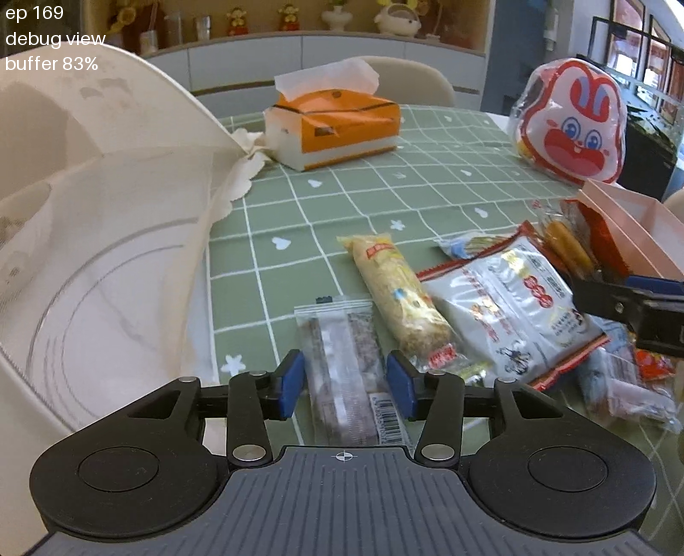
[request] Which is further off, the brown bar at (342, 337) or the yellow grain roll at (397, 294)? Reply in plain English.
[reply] From the camera's viewpoint, the farther of the brown bar at (342, 337) and the yellow grain roll at (397, 294) is the yellow grain roll.
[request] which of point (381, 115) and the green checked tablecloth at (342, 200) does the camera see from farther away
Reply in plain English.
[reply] Measured from the camera, the farther of point (381, 115) and the green checked tablecloth at (342, 200) is point (381, 115).
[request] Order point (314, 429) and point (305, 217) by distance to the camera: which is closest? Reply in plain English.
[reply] When point (314, 429) and point (305, 217) are compared by distance to the camera, the closer is point (314, 429).
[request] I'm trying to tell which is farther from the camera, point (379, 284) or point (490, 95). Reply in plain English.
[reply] Of point (379, 284) and point (490, 95), the camera is farther from point (490, 95).
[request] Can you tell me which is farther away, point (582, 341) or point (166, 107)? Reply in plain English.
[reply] For point (582, 341) versus point (166, 107), the deeper object is point (166, 107).
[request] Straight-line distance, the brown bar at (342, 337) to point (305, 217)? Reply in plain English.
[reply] Between the brown bar at (342, 337) and point (305, 217), the distance is 14.5 cm.
